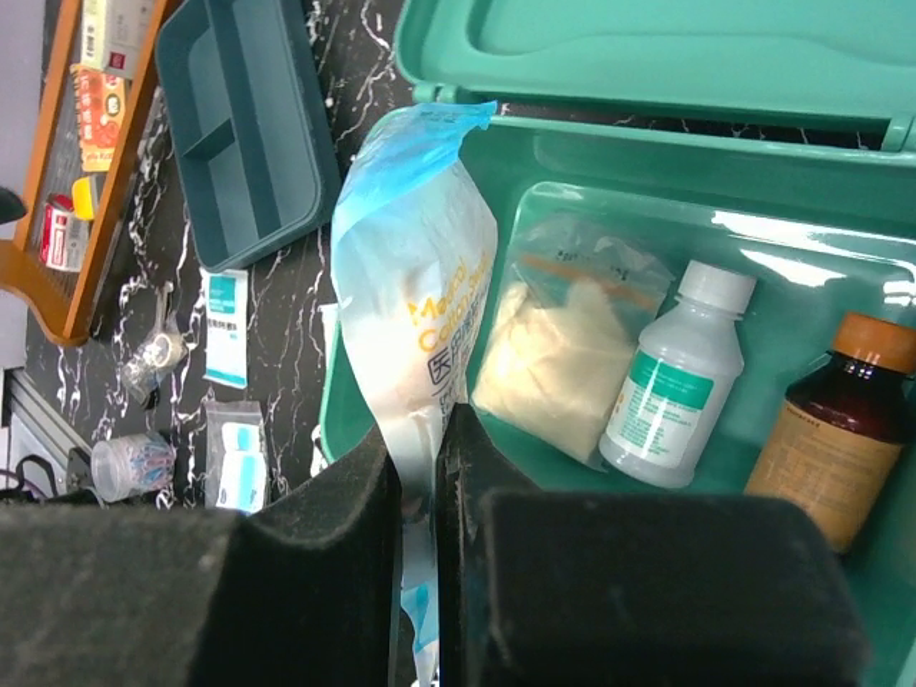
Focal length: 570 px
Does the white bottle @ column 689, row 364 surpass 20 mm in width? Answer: Yes.
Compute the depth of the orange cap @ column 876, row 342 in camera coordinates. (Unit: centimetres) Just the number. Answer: 20.6
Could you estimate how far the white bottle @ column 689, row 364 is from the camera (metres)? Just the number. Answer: 0.236
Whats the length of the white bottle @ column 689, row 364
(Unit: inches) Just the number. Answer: 3.8
